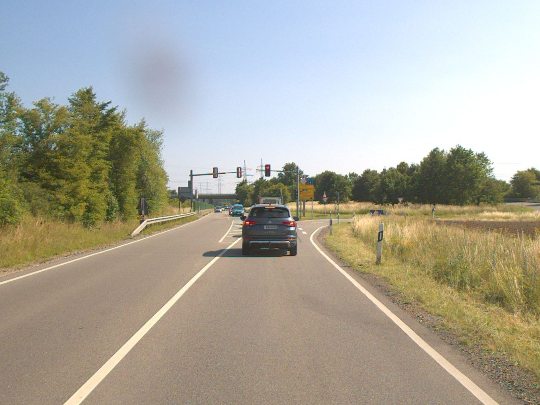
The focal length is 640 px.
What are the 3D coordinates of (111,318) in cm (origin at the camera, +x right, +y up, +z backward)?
(-214, -149, -866)

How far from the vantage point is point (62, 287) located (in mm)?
12141

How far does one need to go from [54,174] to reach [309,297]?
23.7 metres

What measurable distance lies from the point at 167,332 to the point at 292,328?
5.12ft

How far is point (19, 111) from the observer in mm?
32914

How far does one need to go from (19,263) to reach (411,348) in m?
13.3

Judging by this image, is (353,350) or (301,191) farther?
(301,191)

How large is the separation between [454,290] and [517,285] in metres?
1.33

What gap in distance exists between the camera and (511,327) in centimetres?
813

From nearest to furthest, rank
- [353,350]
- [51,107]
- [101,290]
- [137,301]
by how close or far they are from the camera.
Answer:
[353,350], [137,301], [101,290], [51,107]

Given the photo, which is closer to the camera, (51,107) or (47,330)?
(47,330)

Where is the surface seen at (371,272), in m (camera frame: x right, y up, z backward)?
(2.37, -1.56, -14.97)

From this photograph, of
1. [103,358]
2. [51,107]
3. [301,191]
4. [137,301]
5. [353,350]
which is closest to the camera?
[103,358]

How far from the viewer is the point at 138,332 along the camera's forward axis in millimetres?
7828

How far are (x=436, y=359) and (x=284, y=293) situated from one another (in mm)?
4888

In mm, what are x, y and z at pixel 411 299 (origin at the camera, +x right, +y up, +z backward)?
(2311, -1503, -10474)

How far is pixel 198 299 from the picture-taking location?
1079 cm

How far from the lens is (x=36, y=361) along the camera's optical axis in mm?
6395

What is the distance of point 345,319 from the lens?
8.81m

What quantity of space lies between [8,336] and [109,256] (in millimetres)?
11812

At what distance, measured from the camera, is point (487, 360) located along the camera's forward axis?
256 inches

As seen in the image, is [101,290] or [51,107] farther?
[51,107]

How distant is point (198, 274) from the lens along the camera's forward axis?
14.3 m
